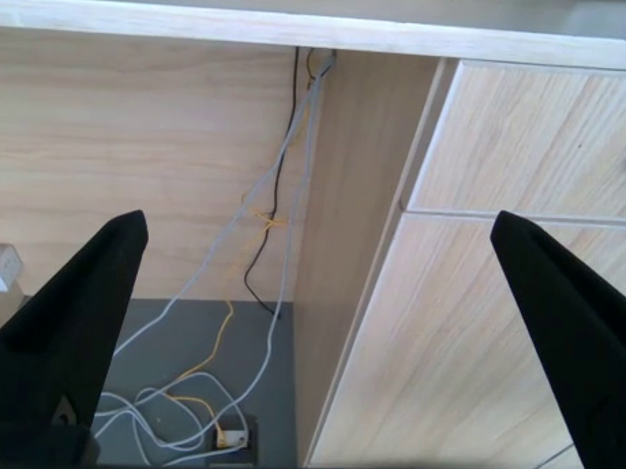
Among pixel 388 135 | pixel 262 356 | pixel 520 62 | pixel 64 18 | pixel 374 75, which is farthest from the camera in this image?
pixel 262 356

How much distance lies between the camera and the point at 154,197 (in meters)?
0.979

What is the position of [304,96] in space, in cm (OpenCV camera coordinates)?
(-1.2, -24.1, 81.3)

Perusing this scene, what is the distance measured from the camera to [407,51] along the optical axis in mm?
270

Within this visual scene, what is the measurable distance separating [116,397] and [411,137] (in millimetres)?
994

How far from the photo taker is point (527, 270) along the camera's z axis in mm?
119

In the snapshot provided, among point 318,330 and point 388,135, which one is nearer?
point 388,135

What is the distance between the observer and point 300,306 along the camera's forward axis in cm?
104.4

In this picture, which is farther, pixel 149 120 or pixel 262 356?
pixel 262 356

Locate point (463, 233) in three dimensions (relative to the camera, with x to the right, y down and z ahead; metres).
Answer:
(0.126, 0.000, 0.389)

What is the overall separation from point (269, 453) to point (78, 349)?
1038mm

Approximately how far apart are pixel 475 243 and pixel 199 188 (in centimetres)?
69.0

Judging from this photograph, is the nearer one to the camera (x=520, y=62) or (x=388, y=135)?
(x=520, y=62)

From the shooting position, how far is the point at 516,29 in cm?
27.0

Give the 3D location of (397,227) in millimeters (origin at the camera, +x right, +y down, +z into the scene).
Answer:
(70, -5, 379)

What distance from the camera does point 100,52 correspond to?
0.758 metres

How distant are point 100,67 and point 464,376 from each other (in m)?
0.747

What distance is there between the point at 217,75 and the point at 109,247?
2.474 feet

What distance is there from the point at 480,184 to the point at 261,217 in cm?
72.3

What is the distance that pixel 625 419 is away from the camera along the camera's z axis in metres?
0.084

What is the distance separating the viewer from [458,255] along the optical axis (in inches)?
16.10

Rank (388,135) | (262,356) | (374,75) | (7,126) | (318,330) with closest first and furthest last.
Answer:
1. (388,135)
2. (374,75)
3. (318,330)
4. (7,126)
5. (262,356)

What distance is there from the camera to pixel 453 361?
1.814 ft
